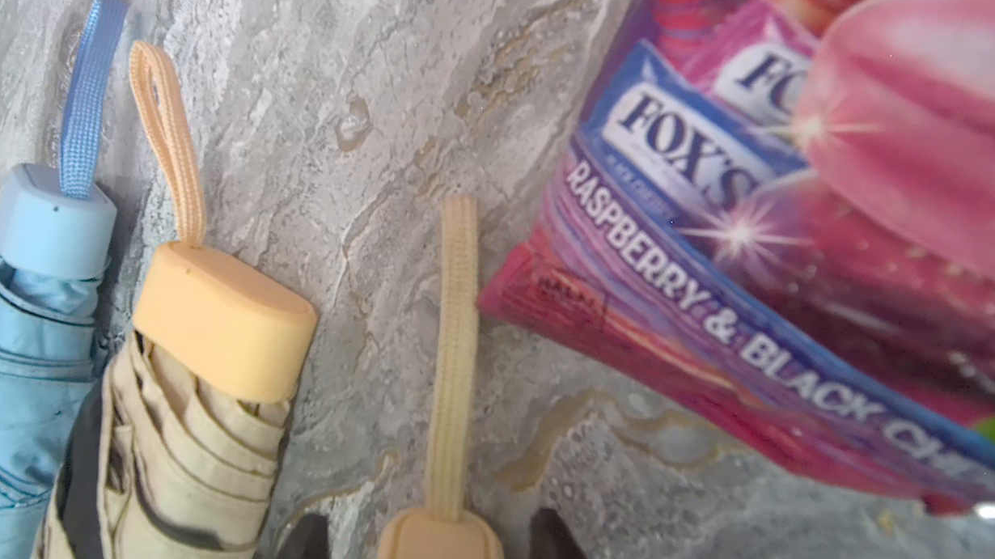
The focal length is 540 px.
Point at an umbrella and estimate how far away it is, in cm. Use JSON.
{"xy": [147, 540], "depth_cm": 13.1}
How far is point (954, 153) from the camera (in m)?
0.07
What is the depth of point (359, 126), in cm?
15.3
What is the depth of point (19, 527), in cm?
17.7
